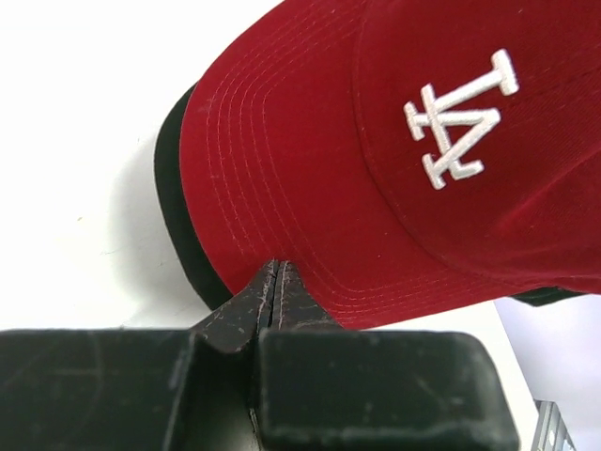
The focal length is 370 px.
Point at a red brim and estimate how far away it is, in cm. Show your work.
Pixel: (280, 187)
Endpoints: (239, 38), (387, 323)
Size in the image = sqrt((387 - 239)^2 + (323 - 38)^2) = 321 px
True size: about 13.3 cm
Distance from the camera = focal length * true size / size in the image = 370 * 13.3 / 321 = 15.3 cm
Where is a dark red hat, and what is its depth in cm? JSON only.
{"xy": [404, 149], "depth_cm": 11.3}
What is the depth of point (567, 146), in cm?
8.9
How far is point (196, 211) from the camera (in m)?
0.15
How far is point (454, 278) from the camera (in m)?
0.13
